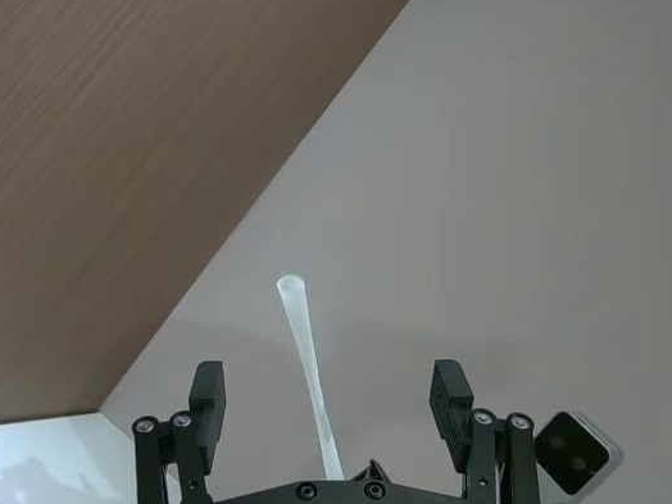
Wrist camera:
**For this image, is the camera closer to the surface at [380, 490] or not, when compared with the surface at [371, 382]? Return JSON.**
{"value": true}

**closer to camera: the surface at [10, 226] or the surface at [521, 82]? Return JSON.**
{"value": "surface at [10, 226]"}

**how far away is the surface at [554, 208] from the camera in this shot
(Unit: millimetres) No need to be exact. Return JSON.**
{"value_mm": 684}

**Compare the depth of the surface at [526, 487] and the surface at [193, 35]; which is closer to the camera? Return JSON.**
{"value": "surface at [526, 487]"}

